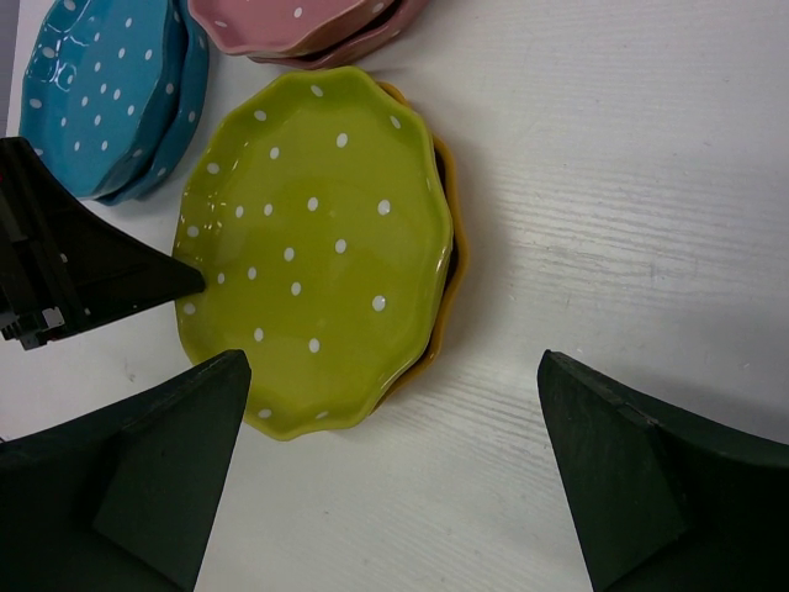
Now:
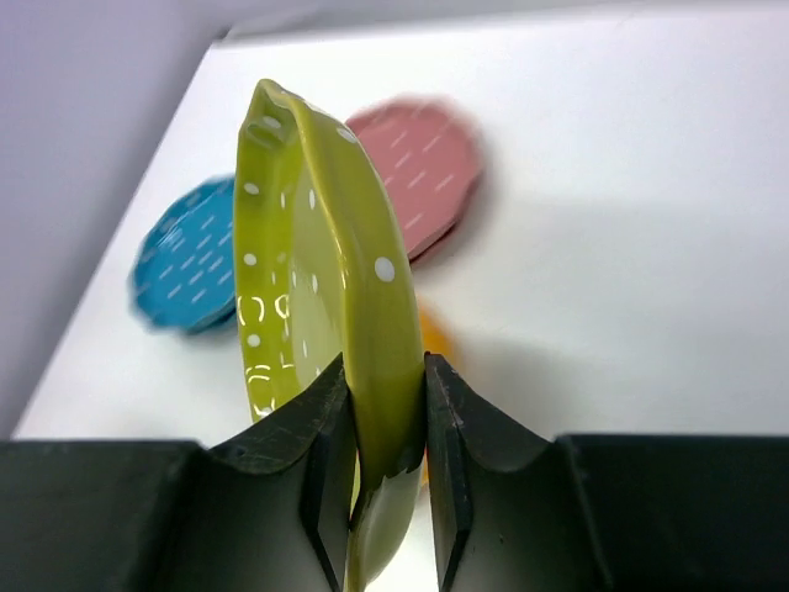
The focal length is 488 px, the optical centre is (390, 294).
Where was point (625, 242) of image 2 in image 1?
out of view
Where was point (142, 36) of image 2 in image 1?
out of view
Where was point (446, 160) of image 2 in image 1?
out of view
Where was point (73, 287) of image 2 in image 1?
out of view
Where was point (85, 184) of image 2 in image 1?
out of view
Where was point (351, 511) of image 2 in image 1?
moved
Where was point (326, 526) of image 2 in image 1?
on the gripper
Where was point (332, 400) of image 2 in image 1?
on the gripper
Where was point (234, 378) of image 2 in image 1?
hidden
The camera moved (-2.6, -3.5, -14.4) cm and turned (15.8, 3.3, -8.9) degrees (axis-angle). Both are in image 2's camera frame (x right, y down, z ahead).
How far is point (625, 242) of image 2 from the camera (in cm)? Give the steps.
Same point in image 1: out of view, so can't triangulate
Depth by eye ≈ 37.1 cm
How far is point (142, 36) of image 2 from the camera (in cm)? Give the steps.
Same point in image 1: out of view, so can't triangulate
Depth by eye ≈ 69.0 cm
